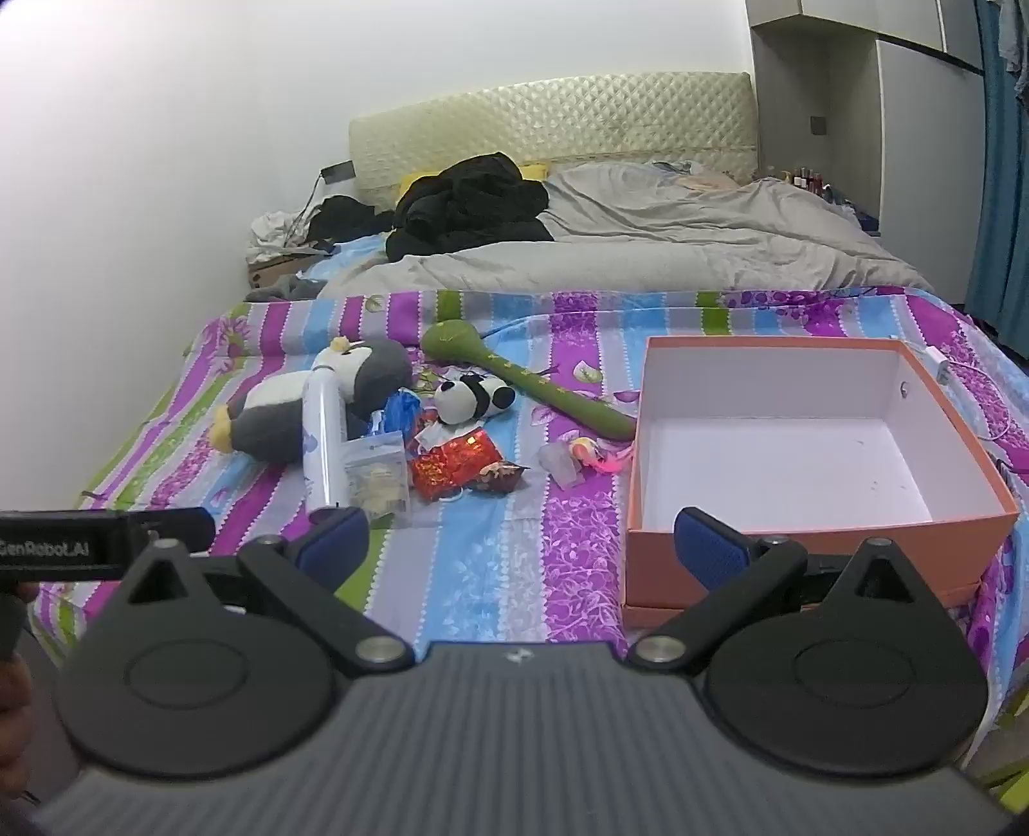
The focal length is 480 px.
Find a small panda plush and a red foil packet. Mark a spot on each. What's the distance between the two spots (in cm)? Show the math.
Small panda plush: pixel (473, 399), depth ≈ 63.8 cm
Red foil packet: pixel (451, 467), depth ≈ 54.5 cm
Offset across the image ≈ 8.0 cm
Depth offset = 63.8 - 54.5 = 9.3 cm
Straight-line distance = √(offset across the image² + depth offset²) = √(8.0² + 9.3²) = 12.3 cm
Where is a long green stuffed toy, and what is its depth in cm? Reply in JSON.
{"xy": [547, 386], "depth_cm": 65.4}
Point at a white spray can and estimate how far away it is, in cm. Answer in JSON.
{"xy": [325, 444], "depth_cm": 54.4}
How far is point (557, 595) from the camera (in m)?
0.401
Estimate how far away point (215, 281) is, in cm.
158.0
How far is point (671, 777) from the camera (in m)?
0.038
